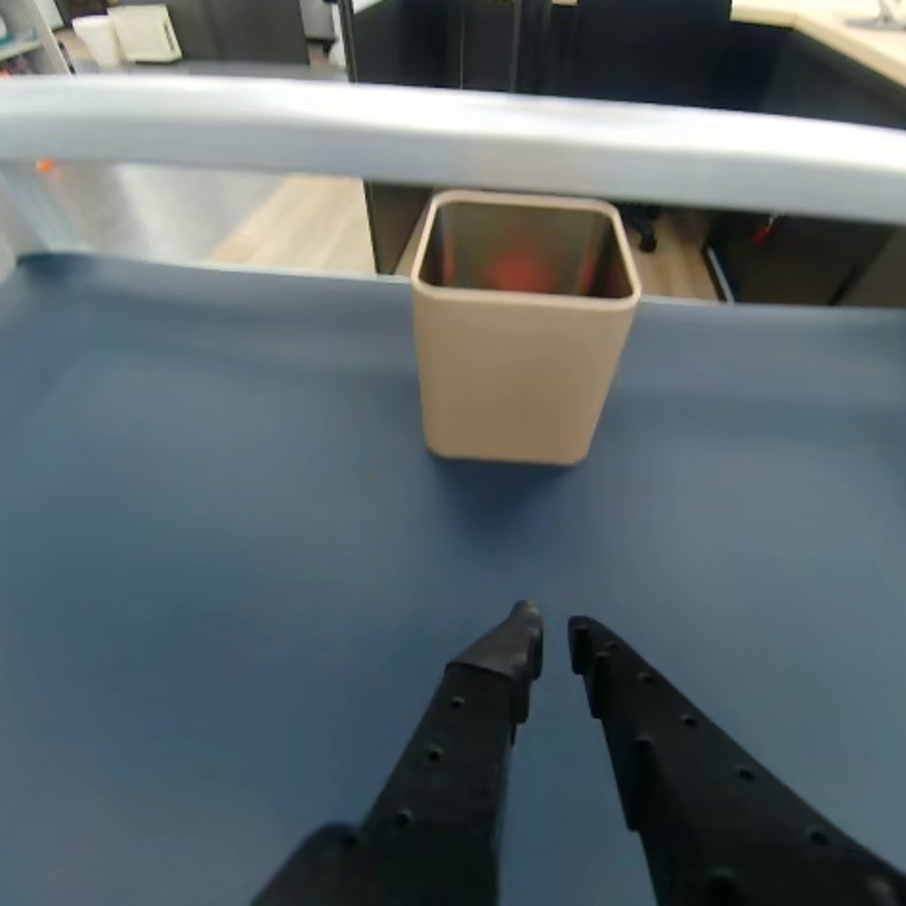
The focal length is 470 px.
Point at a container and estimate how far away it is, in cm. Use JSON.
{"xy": [536, 350], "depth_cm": 17.3}
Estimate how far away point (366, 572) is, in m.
0.19
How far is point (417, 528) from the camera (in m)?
0.20
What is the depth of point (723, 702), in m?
0.17
